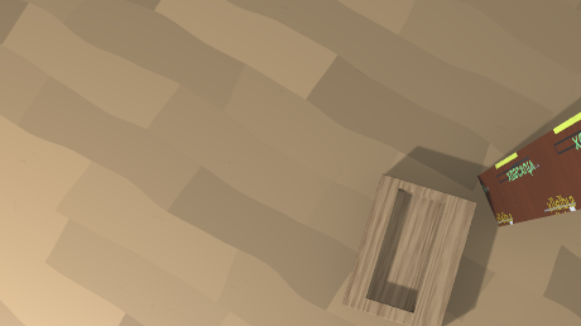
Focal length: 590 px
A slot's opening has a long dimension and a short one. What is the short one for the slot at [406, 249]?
About 29 mm.
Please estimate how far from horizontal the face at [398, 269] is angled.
About 0 degrees.
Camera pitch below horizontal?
About 79 degrees.
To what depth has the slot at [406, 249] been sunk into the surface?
About 10 mm.
